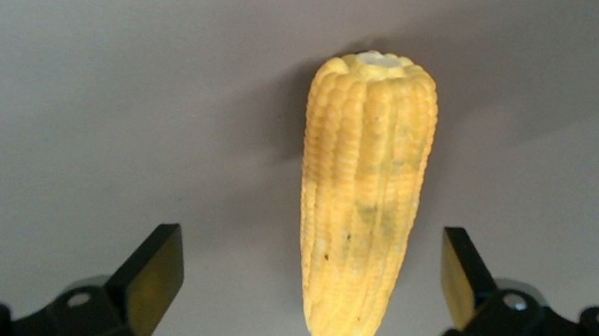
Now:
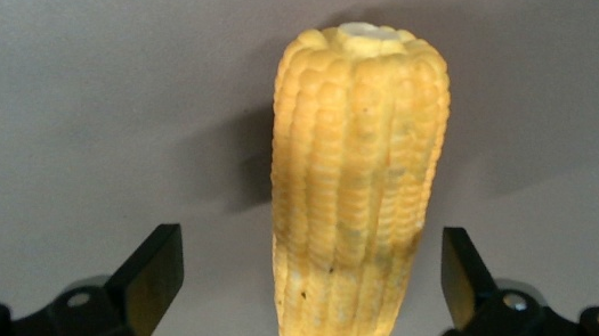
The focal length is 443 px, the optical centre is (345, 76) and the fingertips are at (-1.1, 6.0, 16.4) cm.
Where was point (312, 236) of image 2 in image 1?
[335, 211]
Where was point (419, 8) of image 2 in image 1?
[416, 38]
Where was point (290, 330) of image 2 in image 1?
[314, 287]
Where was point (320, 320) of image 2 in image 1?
[338, 277]
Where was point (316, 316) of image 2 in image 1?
[336, 273]
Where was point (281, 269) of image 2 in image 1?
[308, 238]
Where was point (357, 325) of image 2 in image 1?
[367, 281]
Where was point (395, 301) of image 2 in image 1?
[396, 263]
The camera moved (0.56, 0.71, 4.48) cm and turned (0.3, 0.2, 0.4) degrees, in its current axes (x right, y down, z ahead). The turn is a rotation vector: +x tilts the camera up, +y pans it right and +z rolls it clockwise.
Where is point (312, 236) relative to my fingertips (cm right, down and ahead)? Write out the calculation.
Same point in image 1: (335, 211)
Lens distortion: small
With the camera's turn undone = (335, 211) rotated by (-0.3, -0.2, -0.4) degrees = (334, 214)
Shift in x = 334 − 312 = 22 px
Pixels from centre = 334 − 345 = -11 px
Depth = (focal length × move right − pixels from centre × move ahead) / shift = (443 × 0.56 − (-11) × 4.48) / 22 = (248.08 − (-49.28)) / 22 = 297.36 / 22 = 13.5 cm
Right of the camera = (x − centre x) × depth / focal length = (312 − 345) × 13.5 / 443 = -1.0 cm
Down from the camera = (y − centre y) × depth / focal length = (236 − 76) × 13.5 / 443 = 4.9 cm
From the fingertips = (right, down, depth) − fingertips = (-1.0, 4.9, 13.5) − (-1.1, 6.0, 16.4) = (0.1, -1.1, -2.9) cm
If I closed now, would that point be between the fingertips? maybe
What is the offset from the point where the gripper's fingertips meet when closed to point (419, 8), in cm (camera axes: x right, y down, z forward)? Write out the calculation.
Same point in image 1: (416, 38)
Lens distortion: small
With the camera's turn undone = (416, 38) rotated by (-0.3, -0.2, -0.4) degrees = (414, 40)
Shift in y = 40 − 8 = 32 px
Pixels from centre = 40 − 76 = -36 px
Depth = (focal length × move down − pixels from centre × move ahead) / shift = (443 × 0.71 − (-36) × 4.48) / 32 = (314.53 − (-161.28)) / 32 = 475.81 / 32 = 14.9 cm
Right of the camera = (x − centre x) × depth / focal length = (419 − 345) × 14.9 / 443 = 2.5 cm
Down from the camera = (y − centre y) × depth / focal length = (8 − 76) × 14.9 / 443 = -2.3 cm
From the fingertips = (right, down, depth) − fingertips = (2.5, -2.3, 14.9) − (-1.1, 6.0, 16.4) = (3.6, -8.3, -1.5) cm
If I closed now, would that point be between the fingertips? no
